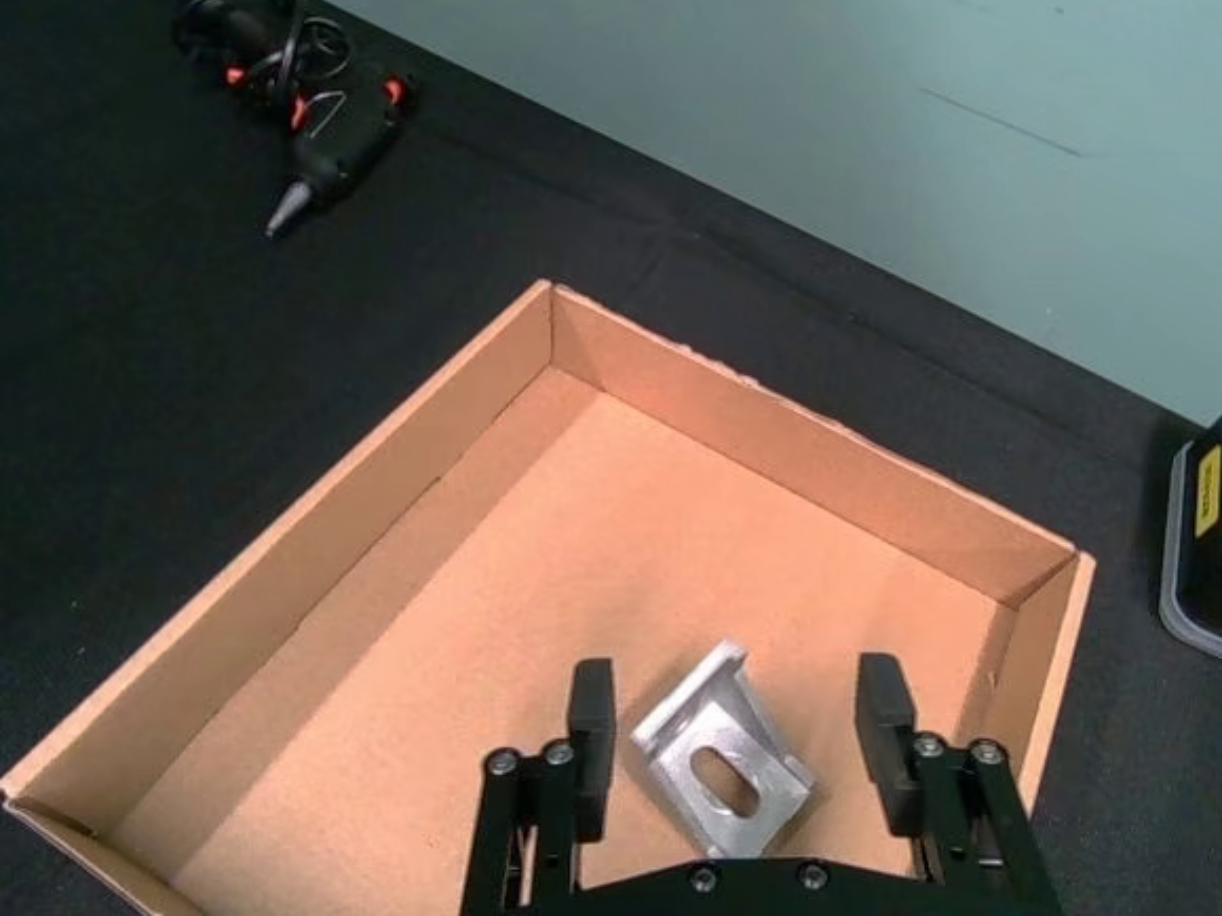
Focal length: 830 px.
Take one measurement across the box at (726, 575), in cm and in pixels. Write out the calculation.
True span ≈ 24.8 cm
Edge pixels: (163, 630), (1065, 542)
Apparent span = √((1065 - 163)² + (630 - 542)²) = 906 px
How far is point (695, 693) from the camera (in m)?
0.204
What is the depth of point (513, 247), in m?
0.358
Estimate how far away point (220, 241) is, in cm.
33.7
